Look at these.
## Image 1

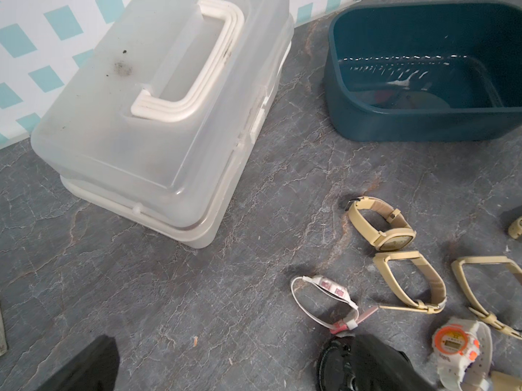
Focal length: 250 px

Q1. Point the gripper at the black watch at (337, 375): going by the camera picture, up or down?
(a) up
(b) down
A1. (b)

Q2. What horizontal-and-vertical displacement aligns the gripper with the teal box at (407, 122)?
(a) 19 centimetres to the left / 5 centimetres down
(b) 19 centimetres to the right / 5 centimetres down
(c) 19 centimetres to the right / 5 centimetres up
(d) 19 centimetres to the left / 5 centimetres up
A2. (c)

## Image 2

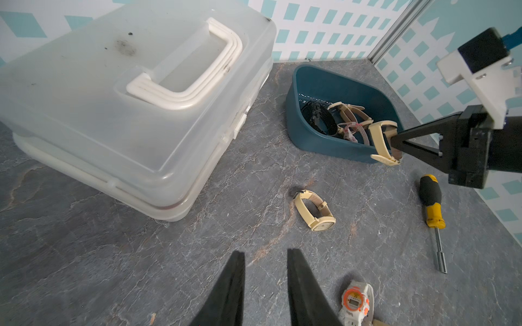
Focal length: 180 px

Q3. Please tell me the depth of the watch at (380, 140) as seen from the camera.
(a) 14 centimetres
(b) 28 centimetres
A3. (b)

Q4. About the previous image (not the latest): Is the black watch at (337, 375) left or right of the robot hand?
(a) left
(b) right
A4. (b)

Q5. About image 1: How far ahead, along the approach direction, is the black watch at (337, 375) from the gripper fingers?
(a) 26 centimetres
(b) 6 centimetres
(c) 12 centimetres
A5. (b)

